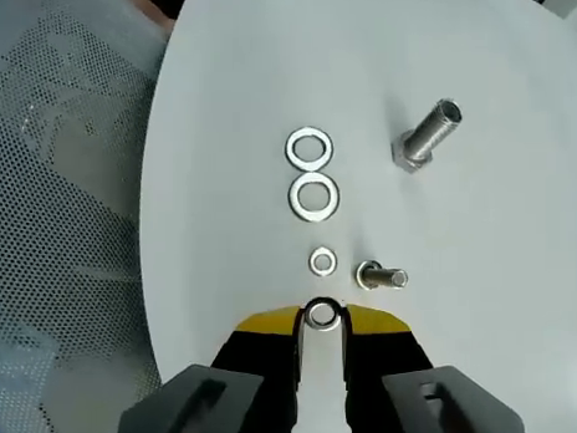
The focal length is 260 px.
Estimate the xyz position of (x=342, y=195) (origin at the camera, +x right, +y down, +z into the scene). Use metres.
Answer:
(0.038, -0.014, 0.184)

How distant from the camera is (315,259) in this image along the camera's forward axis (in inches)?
6.95

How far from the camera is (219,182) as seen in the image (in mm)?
189

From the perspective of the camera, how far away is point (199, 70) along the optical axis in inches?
8.27

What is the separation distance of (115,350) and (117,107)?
20.9 cm

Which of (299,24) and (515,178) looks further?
(299,24)

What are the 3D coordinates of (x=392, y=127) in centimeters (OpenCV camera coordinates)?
(8.4, -7.2, 19.4)

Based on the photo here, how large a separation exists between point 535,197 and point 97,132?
41.6cm

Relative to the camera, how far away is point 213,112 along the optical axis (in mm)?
200

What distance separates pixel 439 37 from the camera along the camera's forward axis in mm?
216

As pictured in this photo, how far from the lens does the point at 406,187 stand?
184mm

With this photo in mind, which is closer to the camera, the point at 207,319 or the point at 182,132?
the point at 207,319

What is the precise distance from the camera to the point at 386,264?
0.17 m

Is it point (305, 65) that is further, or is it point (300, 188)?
point (305, 65)

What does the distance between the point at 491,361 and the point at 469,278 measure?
0.09m

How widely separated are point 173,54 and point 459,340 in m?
0.37

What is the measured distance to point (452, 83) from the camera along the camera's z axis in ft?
0.67
